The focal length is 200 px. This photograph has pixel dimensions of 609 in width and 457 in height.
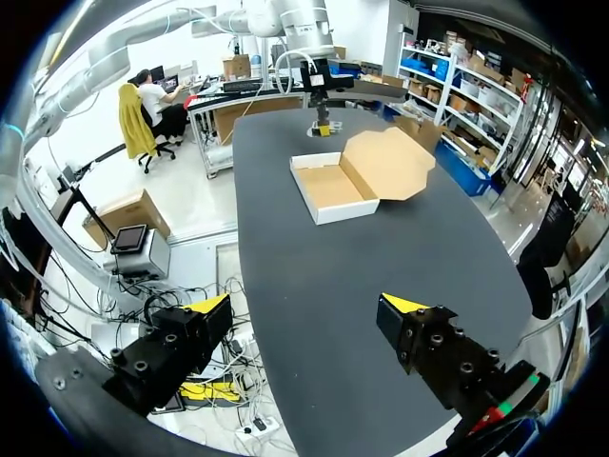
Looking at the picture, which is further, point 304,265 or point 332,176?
point 332,176

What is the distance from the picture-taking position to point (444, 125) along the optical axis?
2292 mm

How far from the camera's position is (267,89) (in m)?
1.244

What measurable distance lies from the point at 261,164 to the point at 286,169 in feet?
0.258

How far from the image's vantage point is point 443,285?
1.045ft

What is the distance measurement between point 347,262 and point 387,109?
10.422 ft

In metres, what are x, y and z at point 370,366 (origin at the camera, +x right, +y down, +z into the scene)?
(0.095, 0.204, 0.236)

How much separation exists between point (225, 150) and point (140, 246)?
1.121m

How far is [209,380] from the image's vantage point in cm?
67.1

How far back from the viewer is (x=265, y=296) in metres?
0.303

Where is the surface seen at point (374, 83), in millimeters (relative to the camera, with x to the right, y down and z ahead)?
(744, -1592, 1681)

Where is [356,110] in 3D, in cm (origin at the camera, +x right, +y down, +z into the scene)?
(26.2, -61.9, 90.2)

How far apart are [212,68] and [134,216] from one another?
8.543 feet

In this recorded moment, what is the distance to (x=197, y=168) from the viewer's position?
1.790 metres

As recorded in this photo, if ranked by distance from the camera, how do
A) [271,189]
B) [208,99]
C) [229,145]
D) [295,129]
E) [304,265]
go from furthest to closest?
[229,145] → [208,99] → [295,129] → [271,189] → [304,265]

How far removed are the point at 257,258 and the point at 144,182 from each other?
2288 millimetres

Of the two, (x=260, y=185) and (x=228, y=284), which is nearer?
(x=260, y=185)

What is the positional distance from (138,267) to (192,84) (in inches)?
99.20

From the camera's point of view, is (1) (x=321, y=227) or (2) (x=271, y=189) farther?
(2) (x=271, y=189)

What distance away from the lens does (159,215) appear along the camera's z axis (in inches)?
44.17

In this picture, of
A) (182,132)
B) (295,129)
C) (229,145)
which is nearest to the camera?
(295,129)

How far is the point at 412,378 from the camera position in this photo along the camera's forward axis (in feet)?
0.706

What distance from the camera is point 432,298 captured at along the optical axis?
11.89 inches
